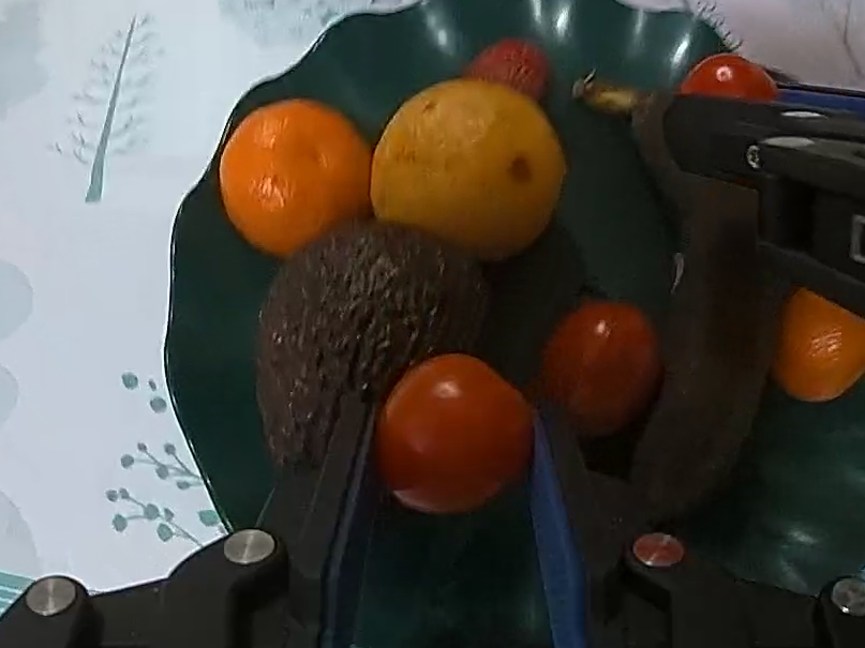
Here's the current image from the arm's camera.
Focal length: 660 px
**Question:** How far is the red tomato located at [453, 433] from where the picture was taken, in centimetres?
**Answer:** 11.0

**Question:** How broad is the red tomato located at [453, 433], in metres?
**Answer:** 0.029

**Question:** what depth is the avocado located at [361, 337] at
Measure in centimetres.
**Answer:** 13.5

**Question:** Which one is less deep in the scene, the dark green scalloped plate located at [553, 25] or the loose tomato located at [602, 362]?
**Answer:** loose tomato

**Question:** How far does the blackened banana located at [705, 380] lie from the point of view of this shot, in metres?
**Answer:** 0.162

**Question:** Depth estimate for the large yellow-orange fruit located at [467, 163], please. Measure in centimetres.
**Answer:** 16.7

